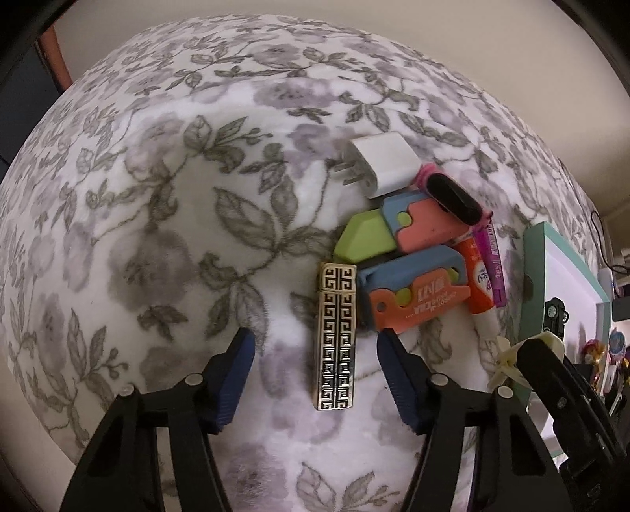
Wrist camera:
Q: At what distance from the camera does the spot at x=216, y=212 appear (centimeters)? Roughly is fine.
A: I'd estimate 15 centimeters.
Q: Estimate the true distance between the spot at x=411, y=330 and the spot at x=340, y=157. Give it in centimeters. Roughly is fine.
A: Straight line: 13 centimeters.
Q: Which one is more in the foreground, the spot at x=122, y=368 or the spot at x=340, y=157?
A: The spot at x=122, y=368.
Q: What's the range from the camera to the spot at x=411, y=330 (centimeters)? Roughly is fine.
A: 14 centimeters.
